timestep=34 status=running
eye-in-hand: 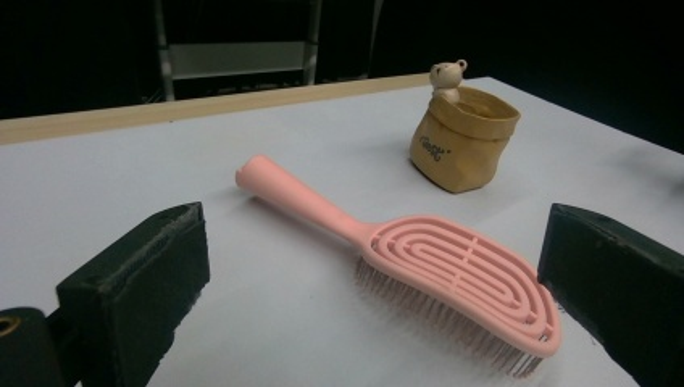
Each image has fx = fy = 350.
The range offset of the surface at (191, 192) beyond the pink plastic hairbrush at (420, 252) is 0.061 m.
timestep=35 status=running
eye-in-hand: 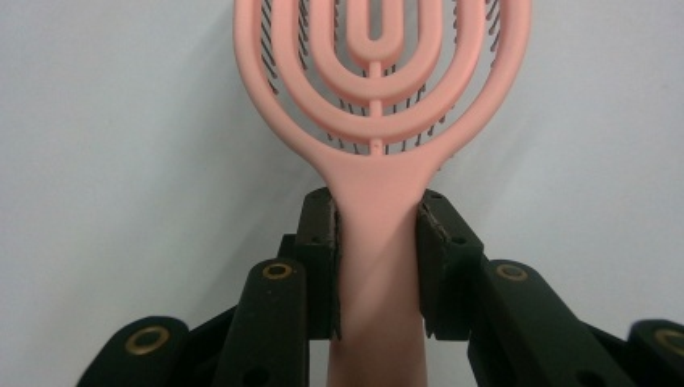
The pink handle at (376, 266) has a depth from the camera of 0.089 m.
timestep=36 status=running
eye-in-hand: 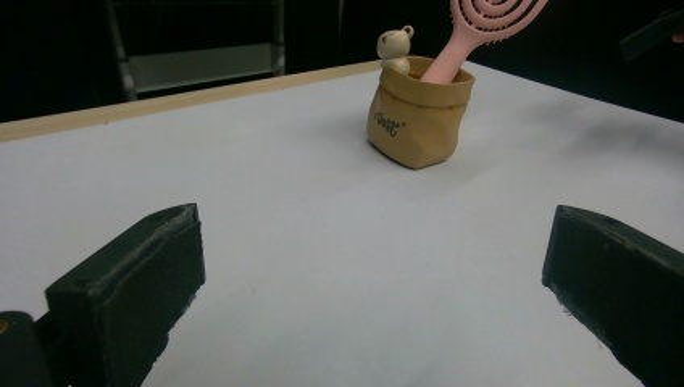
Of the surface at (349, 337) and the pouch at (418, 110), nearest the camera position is the surface at (349, 337).
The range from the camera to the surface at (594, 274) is 0.071 m.
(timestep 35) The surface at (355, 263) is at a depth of 0.090 m.
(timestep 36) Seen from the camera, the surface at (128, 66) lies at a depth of 1.448 m.
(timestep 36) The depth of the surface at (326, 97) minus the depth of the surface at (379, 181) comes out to 0.142 m.
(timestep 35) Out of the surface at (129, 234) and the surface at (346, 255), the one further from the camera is the surface at (129, 234).
